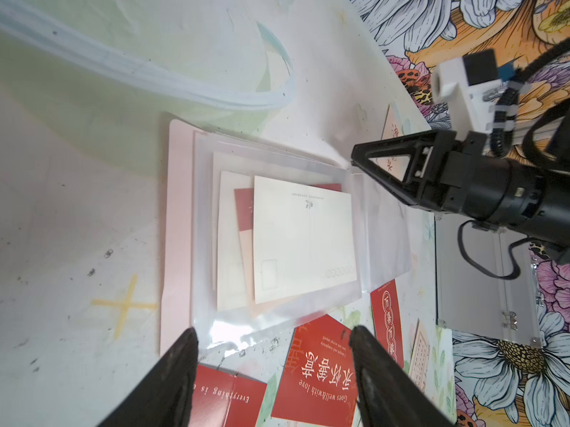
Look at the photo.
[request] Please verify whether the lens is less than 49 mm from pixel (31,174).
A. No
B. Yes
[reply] A
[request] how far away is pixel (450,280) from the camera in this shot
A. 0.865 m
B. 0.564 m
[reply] B
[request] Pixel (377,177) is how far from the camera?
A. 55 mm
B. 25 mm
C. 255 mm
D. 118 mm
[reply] C
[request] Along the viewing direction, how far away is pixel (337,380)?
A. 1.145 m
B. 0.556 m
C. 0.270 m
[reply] C
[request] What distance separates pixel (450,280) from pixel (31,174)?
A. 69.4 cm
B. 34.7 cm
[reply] A
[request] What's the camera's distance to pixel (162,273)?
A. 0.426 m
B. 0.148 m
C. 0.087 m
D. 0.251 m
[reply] B
